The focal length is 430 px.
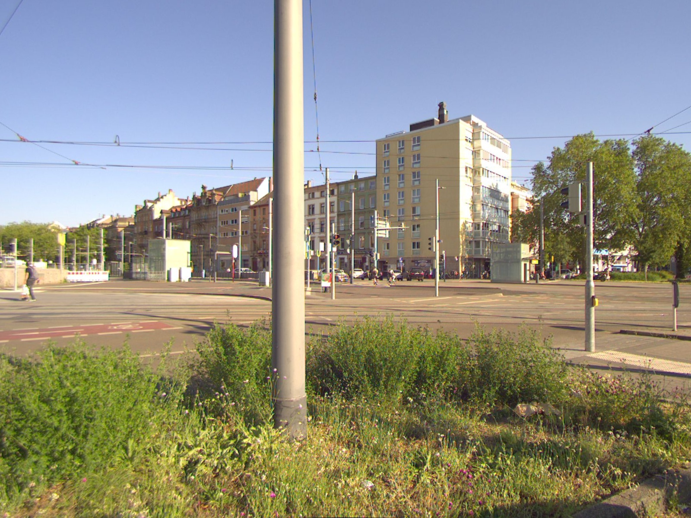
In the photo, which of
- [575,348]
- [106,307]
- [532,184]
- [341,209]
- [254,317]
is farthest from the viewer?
[341,209]

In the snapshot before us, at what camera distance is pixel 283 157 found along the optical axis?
3519 mm

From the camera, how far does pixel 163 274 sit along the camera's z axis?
43.0 m

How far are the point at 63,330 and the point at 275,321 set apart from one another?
4.88 m

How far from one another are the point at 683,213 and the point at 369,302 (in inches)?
2266

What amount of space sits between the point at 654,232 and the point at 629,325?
5658 centimetres

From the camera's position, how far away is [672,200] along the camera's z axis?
57546mm

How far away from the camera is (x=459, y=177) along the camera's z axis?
2505 inches

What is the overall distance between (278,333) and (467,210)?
6042 cm

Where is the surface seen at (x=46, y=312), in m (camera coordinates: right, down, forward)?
(-9.49, 1.63, 13.58)

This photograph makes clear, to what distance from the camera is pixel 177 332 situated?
31.5ft

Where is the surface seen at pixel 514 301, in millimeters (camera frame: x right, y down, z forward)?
(7310, 1754, 18371)

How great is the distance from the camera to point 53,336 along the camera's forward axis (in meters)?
8.96

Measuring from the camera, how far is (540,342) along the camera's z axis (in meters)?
8.82

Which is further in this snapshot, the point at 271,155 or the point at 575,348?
the point at 575,348

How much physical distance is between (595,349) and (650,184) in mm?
59582

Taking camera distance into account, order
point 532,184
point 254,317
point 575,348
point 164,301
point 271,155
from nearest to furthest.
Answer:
point 271,155 → point 254,317 → point 575,348 → point 164,301 → point 532,184

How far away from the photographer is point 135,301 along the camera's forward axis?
1814cm

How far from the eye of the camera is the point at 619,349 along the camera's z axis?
7934mm

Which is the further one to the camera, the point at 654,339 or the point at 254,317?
the point at 654,339

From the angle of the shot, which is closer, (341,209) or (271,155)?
(271,155)

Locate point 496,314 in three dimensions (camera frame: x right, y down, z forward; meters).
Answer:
(4.74, 1.68, 13.32)

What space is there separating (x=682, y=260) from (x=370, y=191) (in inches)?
1940
